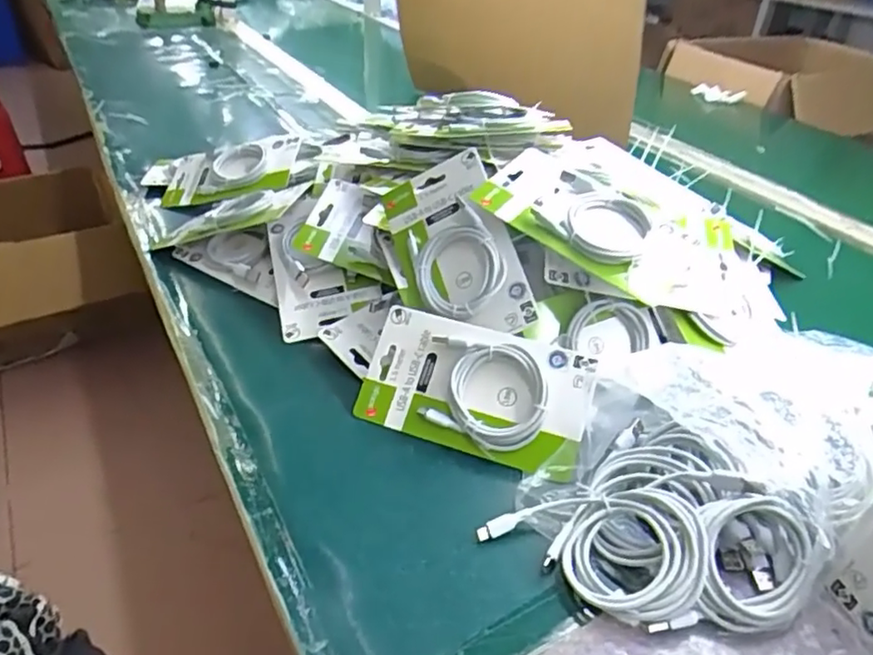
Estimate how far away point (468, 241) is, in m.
0.548
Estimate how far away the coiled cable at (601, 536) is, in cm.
41.2
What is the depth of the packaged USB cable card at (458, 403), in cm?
50.5
